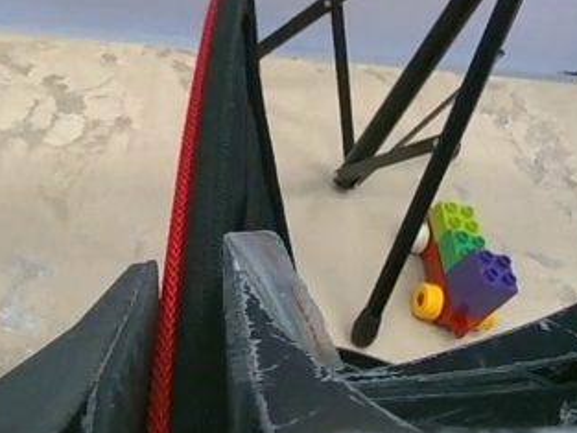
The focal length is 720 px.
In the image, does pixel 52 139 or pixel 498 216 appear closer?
pixel 52 139

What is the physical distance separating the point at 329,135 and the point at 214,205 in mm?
530

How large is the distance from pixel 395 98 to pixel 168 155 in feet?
0.61

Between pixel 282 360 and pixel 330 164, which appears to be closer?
pixel 282 360

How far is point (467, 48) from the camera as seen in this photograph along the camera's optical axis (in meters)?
0.84

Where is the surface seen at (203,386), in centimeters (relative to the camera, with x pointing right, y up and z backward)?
(-1.4, -2.7, -11.7)

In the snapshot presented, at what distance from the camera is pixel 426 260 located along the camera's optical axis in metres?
0.60

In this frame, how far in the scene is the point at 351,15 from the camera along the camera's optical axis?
29.79 inches

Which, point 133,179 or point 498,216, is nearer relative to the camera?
point 133,179

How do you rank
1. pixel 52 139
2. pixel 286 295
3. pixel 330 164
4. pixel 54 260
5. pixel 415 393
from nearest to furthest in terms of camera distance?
pixel 286 295
pixel 415 393
pixel 54 260
pixel 52 139
pixel 330 164

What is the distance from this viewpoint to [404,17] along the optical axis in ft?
2.58

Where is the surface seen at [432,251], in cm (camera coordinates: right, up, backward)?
(11.5, -2.7, -59.6)

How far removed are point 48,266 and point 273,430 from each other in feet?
1.41

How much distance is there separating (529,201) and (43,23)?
49.7cm

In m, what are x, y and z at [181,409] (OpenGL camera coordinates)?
(-0.017, -0.030, -0.113)

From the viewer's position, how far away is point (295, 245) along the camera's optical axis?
1.877ft

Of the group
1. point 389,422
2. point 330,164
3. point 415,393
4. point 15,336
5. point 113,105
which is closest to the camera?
point 389,422

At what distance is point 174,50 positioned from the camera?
669 mm

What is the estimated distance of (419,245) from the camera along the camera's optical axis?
60.2cm

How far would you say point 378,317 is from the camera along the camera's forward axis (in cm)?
52.5

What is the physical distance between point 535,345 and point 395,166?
1.720ft

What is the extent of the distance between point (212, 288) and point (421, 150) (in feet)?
1.23

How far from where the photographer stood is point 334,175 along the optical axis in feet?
2.06
